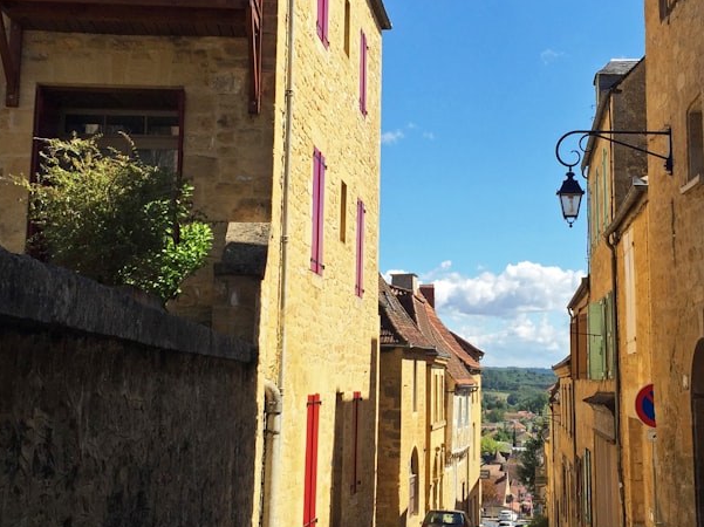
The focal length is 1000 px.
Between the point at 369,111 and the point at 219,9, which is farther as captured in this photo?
the point at 369,111

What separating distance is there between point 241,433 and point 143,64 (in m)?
4.09

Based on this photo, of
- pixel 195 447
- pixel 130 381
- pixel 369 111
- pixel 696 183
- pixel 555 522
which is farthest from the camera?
pixel 555 522

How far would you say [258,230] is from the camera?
950 cm

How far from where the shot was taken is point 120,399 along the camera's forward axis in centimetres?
435

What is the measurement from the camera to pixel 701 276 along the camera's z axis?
29.2ft

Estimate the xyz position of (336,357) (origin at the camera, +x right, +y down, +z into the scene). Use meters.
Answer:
(-0.20, 1.26, 13.53)

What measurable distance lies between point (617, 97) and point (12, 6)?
1175cm

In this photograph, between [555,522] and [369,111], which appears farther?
[555,522]

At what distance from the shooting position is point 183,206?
8.78 metres

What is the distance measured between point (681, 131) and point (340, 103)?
5.19 metres

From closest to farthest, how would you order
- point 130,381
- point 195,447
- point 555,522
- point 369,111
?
point 130,381, point 195,447, point 369,111, point 555,522

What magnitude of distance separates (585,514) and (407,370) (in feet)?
16.7

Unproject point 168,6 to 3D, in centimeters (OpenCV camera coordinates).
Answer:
(-167, -234, 915)

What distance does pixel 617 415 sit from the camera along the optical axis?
50.5 feet

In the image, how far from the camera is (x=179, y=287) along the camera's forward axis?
30.1 ft

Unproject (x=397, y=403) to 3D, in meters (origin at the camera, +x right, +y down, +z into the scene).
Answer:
(1.02, 3.09, 22.18)

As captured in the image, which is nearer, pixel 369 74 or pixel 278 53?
pixel 278 53

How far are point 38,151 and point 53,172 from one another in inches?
53.2

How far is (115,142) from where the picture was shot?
401 inches

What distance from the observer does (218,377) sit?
6.82 meters

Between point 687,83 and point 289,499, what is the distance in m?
5.76

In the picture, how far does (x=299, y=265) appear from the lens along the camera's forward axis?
10.9m
